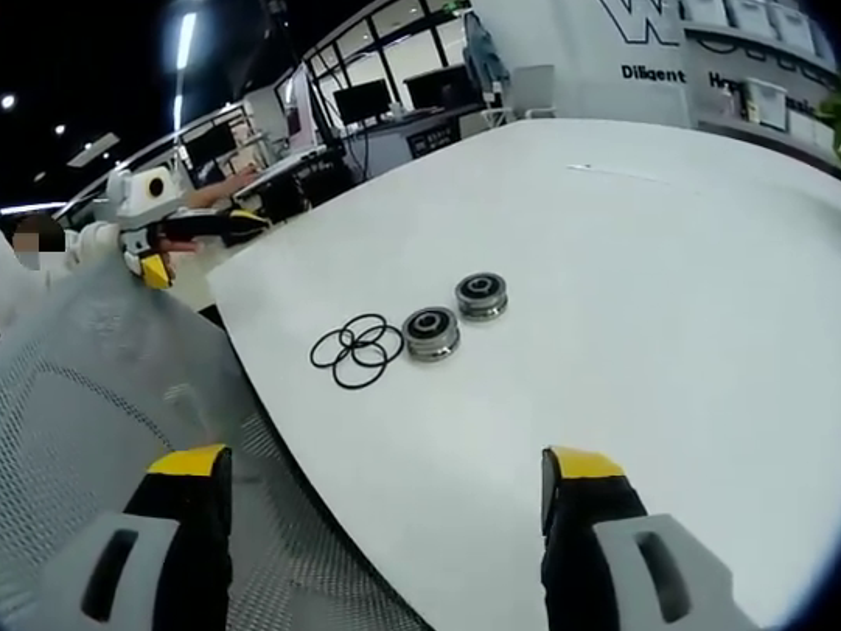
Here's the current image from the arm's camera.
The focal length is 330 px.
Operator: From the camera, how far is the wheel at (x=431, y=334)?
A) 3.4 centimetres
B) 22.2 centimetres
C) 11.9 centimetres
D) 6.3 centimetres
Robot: B
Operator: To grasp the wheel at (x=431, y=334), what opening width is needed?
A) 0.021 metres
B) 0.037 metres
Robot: B
